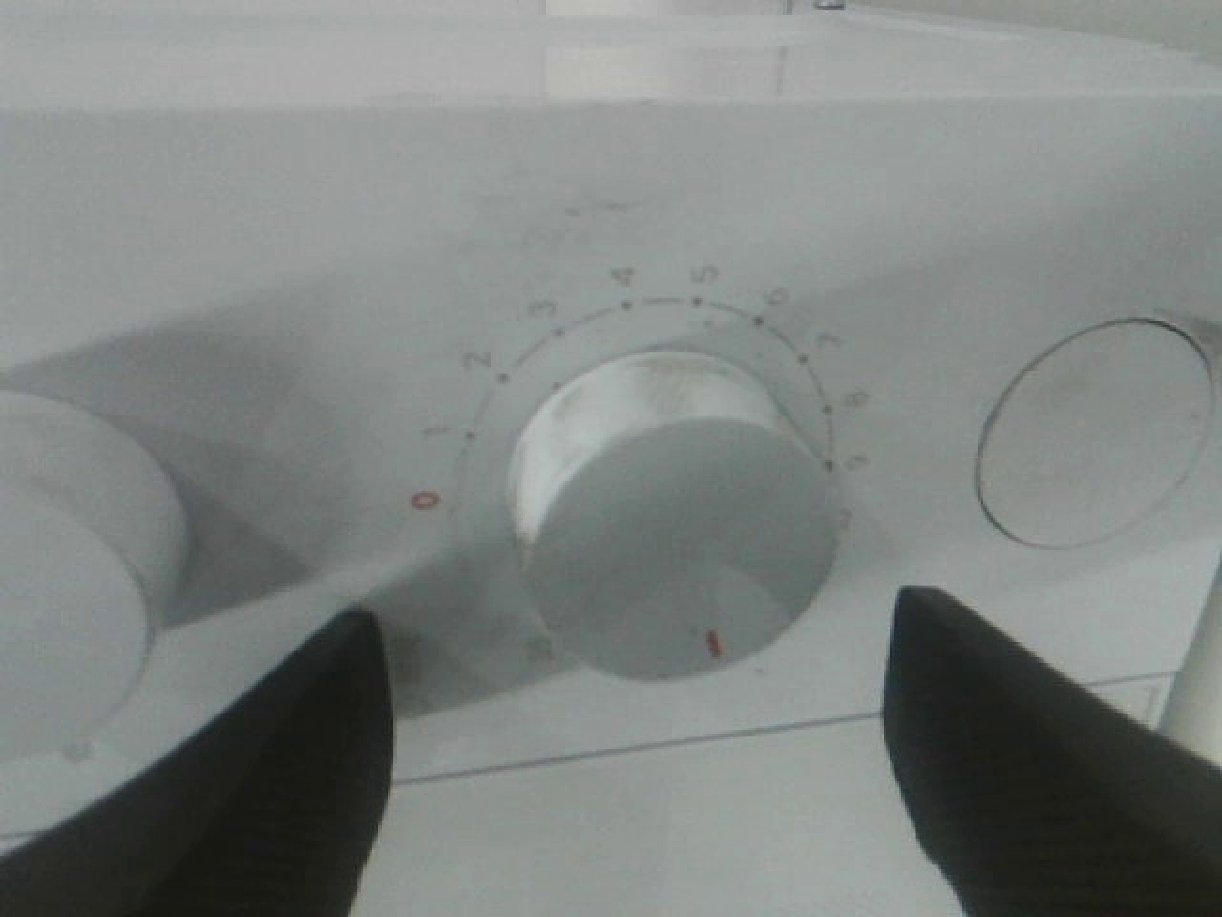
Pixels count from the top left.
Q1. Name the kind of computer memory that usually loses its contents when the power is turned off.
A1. RAM (volatile memory)

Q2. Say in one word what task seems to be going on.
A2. Turning

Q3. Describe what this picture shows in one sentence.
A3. Two dark gripper fingers are open in front of a pale appliance panel with a numbered dial in the middle, another dial on the left and a flat round piece on the right.

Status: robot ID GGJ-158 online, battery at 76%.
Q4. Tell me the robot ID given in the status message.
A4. The robot ID is GGJ-158.

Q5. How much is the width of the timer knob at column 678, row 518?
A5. To grasp the timer knob at column 678, row 518, the gripper must open about 35 millimeters.

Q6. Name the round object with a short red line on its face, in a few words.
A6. A control knob

